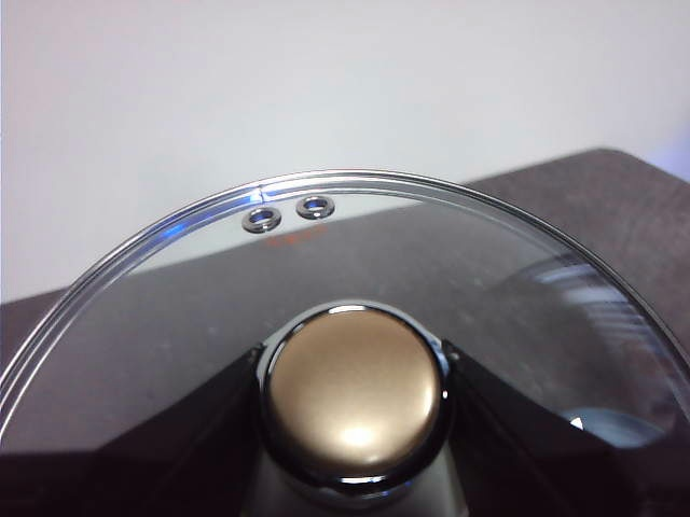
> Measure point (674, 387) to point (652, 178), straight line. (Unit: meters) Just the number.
1.034
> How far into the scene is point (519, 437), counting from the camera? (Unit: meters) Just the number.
0.083
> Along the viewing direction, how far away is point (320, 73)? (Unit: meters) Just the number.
0.771
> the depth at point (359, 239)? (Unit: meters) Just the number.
0.883
